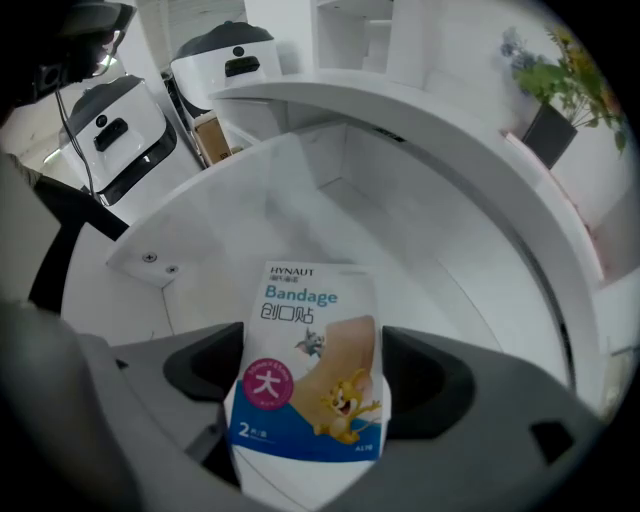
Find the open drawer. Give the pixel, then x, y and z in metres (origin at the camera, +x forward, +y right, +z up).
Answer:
(429, 249), at (0.139, 0.123, 0.007)

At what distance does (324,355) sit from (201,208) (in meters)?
0.157

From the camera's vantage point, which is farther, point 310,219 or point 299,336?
point 310,219

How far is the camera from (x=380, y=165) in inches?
5.31

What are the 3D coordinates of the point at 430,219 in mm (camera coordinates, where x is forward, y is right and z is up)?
(121, 110, 35)

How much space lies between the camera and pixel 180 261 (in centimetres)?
13.6

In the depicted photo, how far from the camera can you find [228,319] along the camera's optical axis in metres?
0.125

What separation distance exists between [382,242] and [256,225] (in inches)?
5.52

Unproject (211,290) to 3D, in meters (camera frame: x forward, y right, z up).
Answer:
(0.137, -0.107, -0.036)

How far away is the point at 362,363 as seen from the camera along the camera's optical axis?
3.34 inches

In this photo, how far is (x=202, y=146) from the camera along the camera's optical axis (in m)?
0.378

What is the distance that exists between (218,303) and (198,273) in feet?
0.154

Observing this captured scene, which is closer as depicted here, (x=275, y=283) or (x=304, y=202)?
(x=275, y=283)

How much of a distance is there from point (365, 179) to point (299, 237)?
0.341ft

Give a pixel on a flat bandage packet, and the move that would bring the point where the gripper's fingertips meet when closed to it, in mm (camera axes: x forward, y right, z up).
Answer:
(311, 370), offset (-25, 5, -19)

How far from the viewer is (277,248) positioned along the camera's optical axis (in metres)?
0.153

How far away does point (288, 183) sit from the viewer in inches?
6.14

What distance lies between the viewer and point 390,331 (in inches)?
3.22

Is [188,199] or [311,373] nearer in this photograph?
[311,373]
